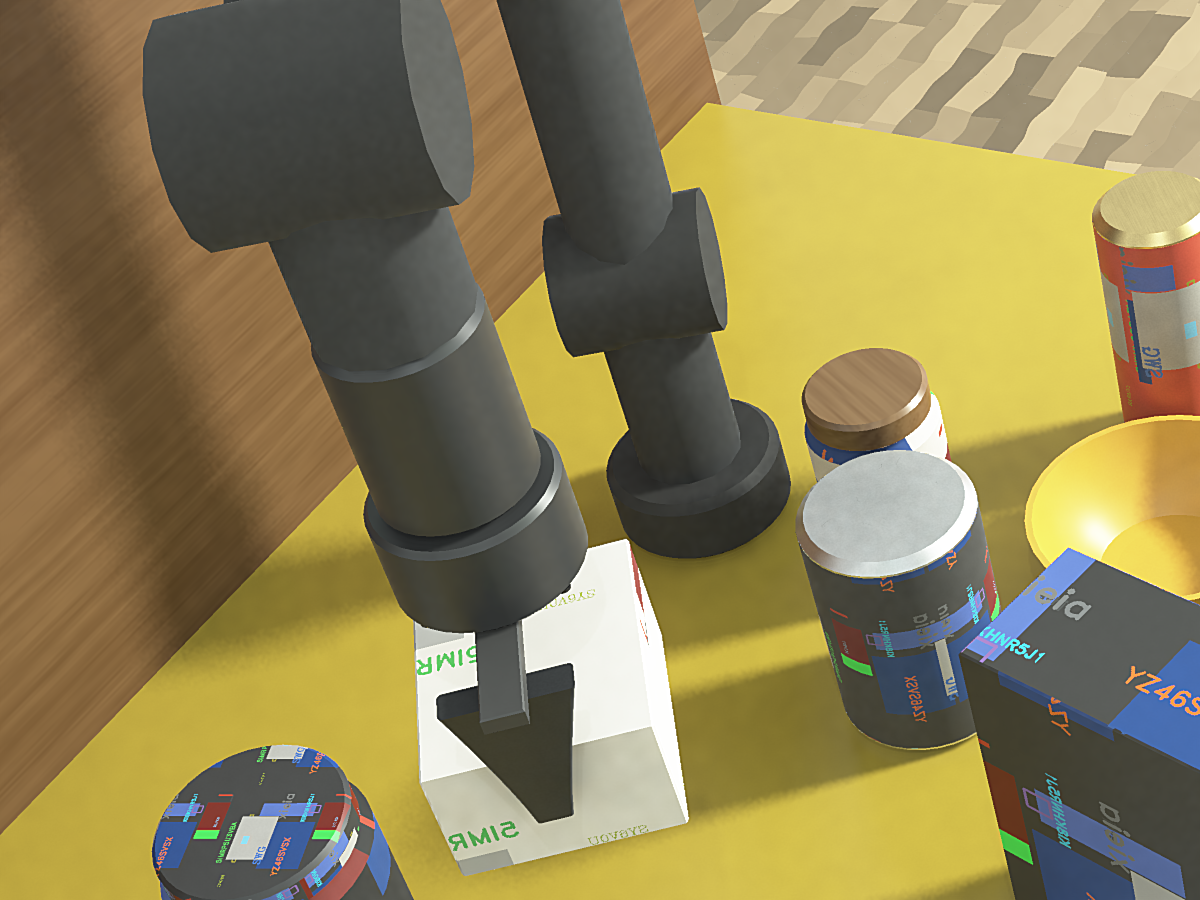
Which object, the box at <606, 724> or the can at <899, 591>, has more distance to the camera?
the can
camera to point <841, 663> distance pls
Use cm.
102.8 cm
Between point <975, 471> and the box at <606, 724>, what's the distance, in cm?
45.4 cm
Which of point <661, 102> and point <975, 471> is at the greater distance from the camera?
point <661, 102>
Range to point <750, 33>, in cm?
294.4 cm
